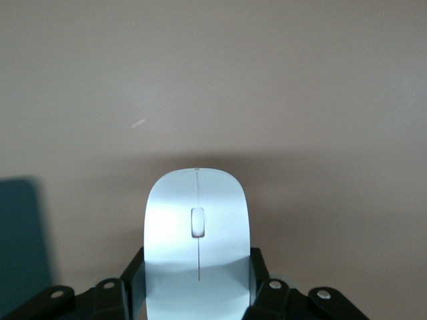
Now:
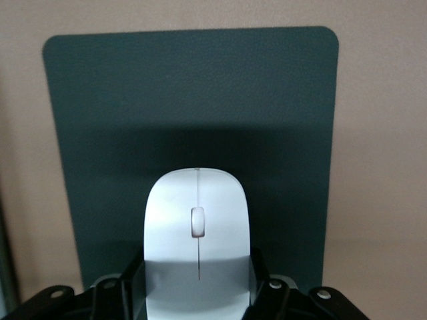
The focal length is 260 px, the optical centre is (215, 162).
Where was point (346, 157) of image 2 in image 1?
[54, 263]
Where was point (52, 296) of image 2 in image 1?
on the gripper
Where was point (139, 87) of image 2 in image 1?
out of view
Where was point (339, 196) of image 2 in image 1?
hidden
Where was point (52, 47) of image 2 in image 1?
out of view
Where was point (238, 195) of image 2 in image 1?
moved
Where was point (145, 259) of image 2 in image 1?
on the gripper
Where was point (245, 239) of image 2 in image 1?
moved
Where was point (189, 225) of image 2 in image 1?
moved
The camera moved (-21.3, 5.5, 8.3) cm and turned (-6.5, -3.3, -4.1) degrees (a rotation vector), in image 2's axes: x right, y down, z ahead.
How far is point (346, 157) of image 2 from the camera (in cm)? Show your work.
In image 1: (54, 263)
Lens distortion: small
With the camera's turn undone = (54, 263) rotated by (6.5, 3.3, 4.1) degrees = (74, 217)
Shift in x = 74 - 346 = -272 px
Pixels from centre = 74 - 215 = -141 px
Depth = (focal length · move right - pixels from centre · move ahead) / shift = (260 · (-21.3) - (-141) · 8.3) / (-272) = (-5538 - (-1170.3)) / (-272) = -4367.7 / (-272) = 16.1 cm
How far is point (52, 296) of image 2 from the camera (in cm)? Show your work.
In image 1: it moves with the camera, so can't triangulate
Depth by eye ≈ 10.4 cm
